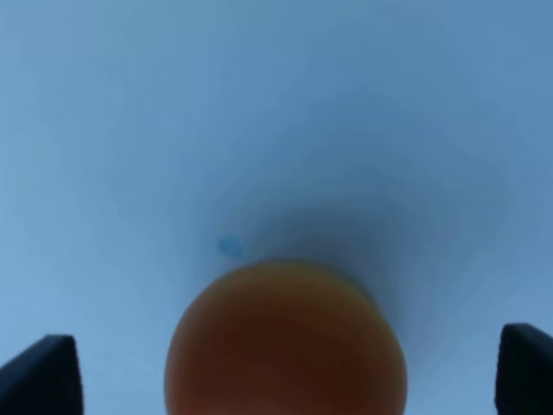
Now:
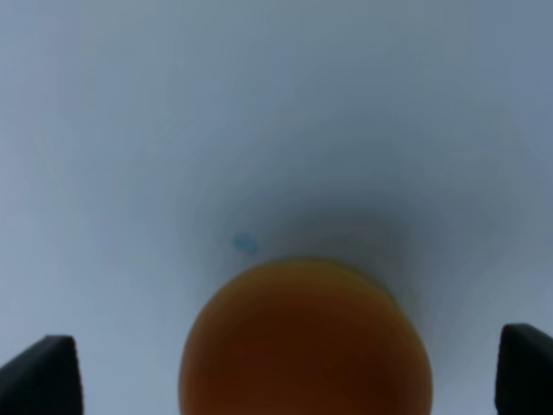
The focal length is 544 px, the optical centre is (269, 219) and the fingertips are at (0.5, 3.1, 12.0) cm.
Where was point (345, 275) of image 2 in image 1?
[324, 277]
